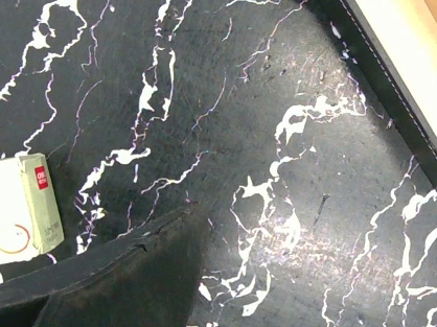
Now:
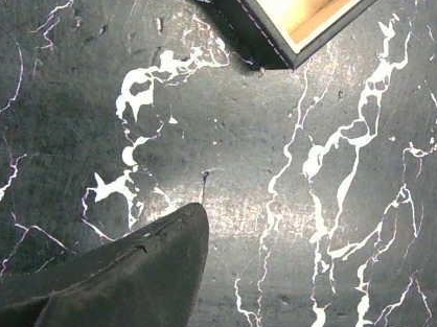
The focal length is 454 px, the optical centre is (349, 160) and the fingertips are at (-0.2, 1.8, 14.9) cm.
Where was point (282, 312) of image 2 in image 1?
out of view
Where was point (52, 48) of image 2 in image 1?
[246, 79]
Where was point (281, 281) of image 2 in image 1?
[362, 301]
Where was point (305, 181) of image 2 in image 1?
[402, 222]
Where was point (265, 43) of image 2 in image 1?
[399, 105]
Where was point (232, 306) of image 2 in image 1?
[318, 311]
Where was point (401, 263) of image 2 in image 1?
out of view
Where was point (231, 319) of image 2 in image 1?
[315, 321]
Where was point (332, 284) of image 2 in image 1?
[403, 317]
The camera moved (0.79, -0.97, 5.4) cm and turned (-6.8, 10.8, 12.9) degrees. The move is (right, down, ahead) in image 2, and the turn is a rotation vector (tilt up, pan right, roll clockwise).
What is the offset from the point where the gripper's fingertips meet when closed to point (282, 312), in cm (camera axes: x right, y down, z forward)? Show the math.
Same point in image 1: out of view, so can't triangulate
Depth by eye ~ 28.7 cm
Right of the camera = (x - centre x) * depth / focal length = (282 - 349) * 28.7 / 454 = -4.2 cm
Down from the camera = (y - centre y) * depth / focal length = (312 - 160) * 28.7 / 454 = 9.6 cm
Offset = (right, down, depth) - fingertips = (-4.2, 9.6, 28.7) - (-0.2, 1.8, 14.9) = (-4.0, 7.8, 13.8) cm
Between the fingers? no
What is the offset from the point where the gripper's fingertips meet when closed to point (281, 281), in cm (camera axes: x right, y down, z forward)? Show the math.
Same point in image 1: (362, 301)
Lens distortion: small
With the camera's turn undone = (362, 301) rotated by (6.8, -10.8, -12.9) degrees = (302, 248)
Disparity in y = 248 - 281 = -33 px
Pixels from centre = 248 - 160 = 88 px
Depth = (focal length * move down - pixels from centre * move ahead) / disparity = (454 * (-0.97) - 88 * 5.4) / (-33) = (-440.38 - 475.2) / (-33) = -915.58 / (-33) = 27.7 cm
Right of the camera = (x - centre x) * depth / focal length = (281 - 349) * 27.7 / 454 = -4.1 cm
Down from the camera = (y - centre y) * depth / focal length = (281 - 160) * 27.7 / 454 = 7.4 cm
Offset = (right, down, depth) - fingertips = (-4.1, 7.4, 27.7) - (-0.2, 1.8, 14.9) = (-3.9, 5.6, 12.8) cm
Between the fingers? no
